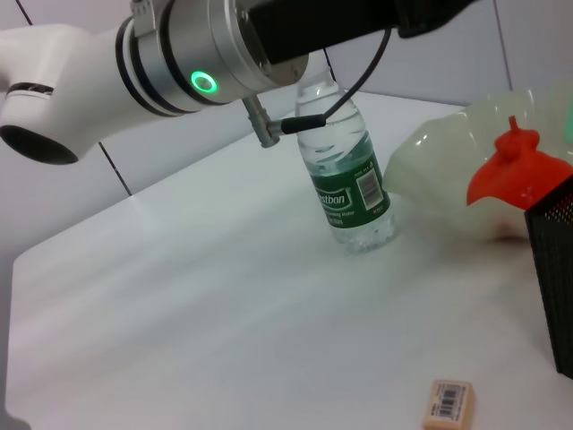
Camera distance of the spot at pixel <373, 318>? 40.3 centimetres or so.
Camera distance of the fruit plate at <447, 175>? 51.5 centimetres or so.
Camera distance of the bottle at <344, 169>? 44.4 centimetres or so.
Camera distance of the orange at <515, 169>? 40.0 centimetres or so.
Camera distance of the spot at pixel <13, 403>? 48.1 centimetres or so.
